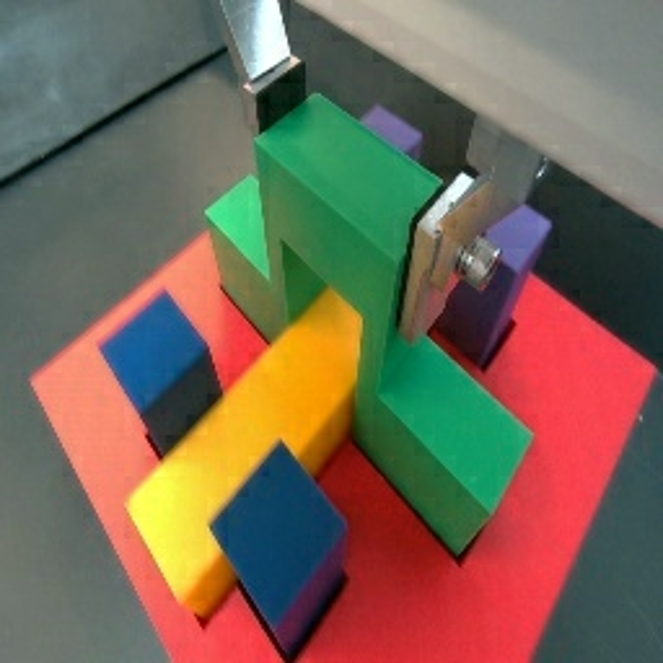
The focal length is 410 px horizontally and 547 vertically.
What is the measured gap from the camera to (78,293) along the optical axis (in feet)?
0.991

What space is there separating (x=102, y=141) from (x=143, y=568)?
0.334 meters

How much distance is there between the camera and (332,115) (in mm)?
145

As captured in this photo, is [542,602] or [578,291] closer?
[542,602]

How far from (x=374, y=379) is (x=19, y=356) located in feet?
0.858

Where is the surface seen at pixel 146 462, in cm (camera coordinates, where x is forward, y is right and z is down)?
(18.7, -8.3, 4.6)

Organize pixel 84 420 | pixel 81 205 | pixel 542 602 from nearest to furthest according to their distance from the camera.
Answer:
pixel 542 602
pixel 84 420
pixel 81 205

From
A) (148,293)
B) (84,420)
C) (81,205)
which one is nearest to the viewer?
(84,420)

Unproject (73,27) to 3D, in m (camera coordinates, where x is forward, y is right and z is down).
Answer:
(0.380, -0.238, -0.217)

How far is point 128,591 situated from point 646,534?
284 mm

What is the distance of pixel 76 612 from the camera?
0.208 meters

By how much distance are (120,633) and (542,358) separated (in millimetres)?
242

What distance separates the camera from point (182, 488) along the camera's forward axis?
15.4 cm

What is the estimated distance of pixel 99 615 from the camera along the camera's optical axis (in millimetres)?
208

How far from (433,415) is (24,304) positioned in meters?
0.303

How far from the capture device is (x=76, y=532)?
22.6 centimetres

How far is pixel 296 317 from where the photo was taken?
0.625 ft

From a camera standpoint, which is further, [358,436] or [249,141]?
[249,141]

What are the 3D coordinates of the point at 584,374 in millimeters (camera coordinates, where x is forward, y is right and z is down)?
(206, 133, 17)

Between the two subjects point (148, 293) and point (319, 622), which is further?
point (148, 293)

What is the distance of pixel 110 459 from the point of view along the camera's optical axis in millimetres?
188

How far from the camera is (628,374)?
205mm

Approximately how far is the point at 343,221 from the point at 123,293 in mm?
237
